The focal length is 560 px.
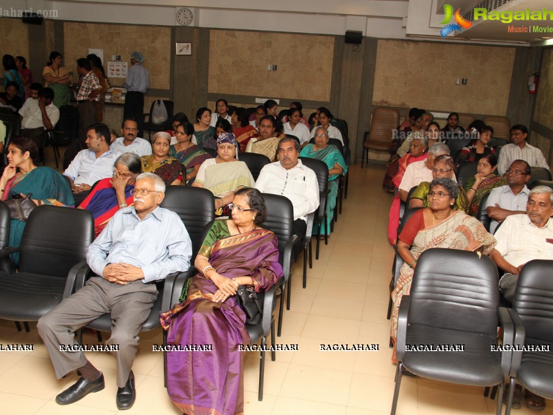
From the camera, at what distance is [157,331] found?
3767 mm

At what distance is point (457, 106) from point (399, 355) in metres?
7.71

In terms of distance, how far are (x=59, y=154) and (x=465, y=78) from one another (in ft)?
22.4

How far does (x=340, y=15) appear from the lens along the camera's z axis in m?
9.59

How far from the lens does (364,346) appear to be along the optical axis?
3.69 m

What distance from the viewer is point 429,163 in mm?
5281

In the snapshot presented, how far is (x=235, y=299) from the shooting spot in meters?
3.03

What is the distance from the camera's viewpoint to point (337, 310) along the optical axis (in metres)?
4.19

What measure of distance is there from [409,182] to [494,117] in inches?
191

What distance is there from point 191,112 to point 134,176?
6379 millimetres

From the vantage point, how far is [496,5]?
5.21 m

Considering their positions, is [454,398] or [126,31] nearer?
[454,398]

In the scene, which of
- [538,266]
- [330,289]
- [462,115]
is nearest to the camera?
[538,266]

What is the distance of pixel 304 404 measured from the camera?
305cm

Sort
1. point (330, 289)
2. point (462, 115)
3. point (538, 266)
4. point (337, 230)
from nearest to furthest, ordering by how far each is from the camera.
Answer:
point (538, 266), point (330, 289), point (337, 230), point (462, 115)

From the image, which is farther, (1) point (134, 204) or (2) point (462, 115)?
(2) point (462, 115)

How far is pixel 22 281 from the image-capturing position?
328 centimetres

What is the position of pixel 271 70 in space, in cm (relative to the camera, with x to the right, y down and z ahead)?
(-10, -242, 998)

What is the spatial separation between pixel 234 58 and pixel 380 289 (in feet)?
21.5

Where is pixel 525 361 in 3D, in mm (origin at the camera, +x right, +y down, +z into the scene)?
(1211, 751, 2747)

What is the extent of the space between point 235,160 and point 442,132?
14.1 ft

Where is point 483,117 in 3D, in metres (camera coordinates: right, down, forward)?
(3.51, -1.53, 9.53)
